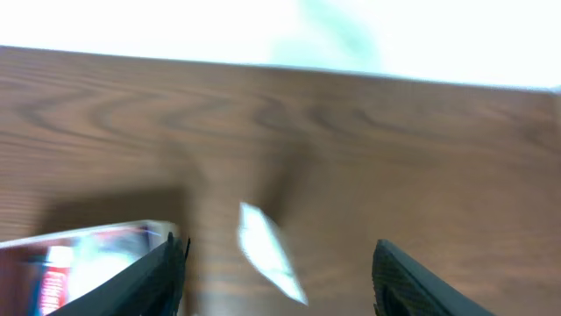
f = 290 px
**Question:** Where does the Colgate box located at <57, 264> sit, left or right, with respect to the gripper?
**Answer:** left

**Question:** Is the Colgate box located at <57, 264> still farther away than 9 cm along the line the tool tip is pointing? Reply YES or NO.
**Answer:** YES

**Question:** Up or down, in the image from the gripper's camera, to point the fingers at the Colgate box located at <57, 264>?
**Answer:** down

